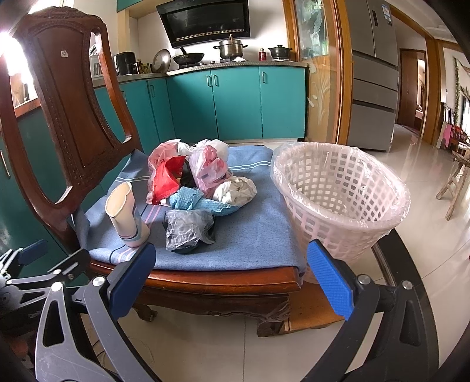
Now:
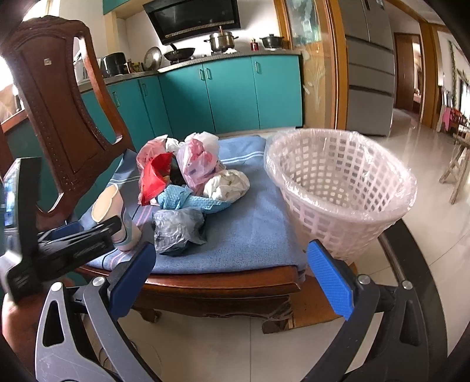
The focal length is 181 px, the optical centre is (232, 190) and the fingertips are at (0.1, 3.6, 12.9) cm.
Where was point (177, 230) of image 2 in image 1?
[189, 229]
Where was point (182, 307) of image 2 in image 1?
[184, 305]
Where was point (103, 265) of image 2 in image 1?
[110, 259]
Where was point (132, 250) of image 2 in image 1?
[139, 247]
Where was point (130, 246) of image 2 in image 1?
[139, 243]
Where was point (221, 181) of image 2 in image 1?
[231, 187]
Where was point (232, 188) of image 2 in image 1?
[240, 194]
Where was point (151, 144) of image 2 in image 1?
[164, 146]
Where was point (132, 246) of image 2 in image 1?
[141, 243]
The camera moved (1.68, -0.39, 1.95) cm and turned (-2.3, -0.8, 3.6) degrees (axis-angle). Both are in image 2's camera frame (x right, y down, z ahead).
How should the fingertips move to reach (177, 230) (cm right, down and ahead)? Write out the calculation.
In image 1: (189, 229)
Lens distortion: too large to triangulate
Depth ~ 20.4 cm
Right of the camera ~ -6.6 cm
Down from the camera ~ 4.7 cm
Offset = (right, down, depth) - fingertips = (-6.6, 4.7, 20.4) - (0.1, 3.6, 12.9) = (-6.7, 1.1, 7.5) cm
Between the fingers? no
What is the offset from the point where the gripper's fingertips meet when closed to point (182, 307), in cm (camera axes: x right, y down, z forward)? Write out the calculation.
In image 1: (184, 305)
Lens distortion: too large to triangulate
Depth ~ 22.1 cm
Right of the camera ~ -7.5 cm
Down from the camera ~ 17.3 cm
Offset = (right, down, depth) - fingertips = (-7.5, 17.3, 22.1) - (0.1, 3.6, 12.9) = (-7.6, 13.7, 9.2) cm
Between the fingers? no
